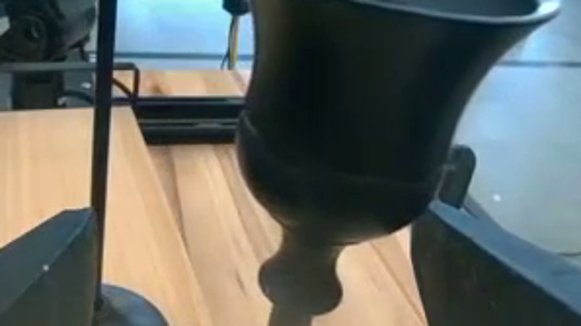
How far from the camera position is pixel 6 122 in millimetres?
391

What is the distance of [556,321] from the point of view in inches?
3.06

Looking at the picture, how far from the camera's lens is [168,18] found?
3.139 m

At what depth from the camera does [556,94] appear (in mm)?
3214

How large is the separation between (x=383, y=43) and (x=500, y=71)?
11.366ft

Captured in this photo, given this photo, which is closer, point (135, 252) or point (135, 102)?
point (135, 252)

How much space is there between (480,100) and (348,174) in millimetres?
3065

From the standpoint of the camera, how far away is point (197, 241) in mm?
558

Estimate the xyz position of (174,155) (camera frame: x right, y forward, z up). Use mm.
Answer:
(-124, 661, 8)

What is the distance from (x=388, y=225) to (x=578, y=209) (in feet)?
8.162

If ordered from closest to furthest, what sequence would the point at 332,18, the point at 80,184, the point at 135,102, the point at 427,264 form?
the point at 332,18 → the point at 427,264 → the point at 80,184 → the point at 135,102

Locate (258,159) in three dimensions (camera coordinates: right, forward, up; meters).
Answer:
(-0.004, 0.079, 0.001)

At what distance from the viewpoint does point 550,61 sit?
3586 millimetres

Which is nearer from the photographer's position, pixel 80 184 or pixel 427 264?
pixel 427 264

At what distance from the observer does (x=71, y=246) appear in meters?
0.083

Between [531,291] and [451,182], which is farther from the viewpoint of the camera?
[451,182]

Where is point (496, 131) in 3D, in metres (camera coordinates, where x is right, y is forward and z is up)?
(0.841, 2.767, 0.135)

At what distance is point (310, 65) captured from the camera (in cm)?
7.0

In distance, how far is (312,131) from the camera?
73 mm

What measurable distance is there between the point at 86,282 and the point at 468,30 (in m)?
0.063

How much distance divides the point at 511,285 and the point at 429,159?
0.070 ft

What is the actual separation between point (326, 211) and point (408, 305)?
1.613 feet

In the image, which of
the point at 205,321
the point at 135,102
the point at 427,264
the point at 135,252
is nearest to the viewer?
the point at 427,264
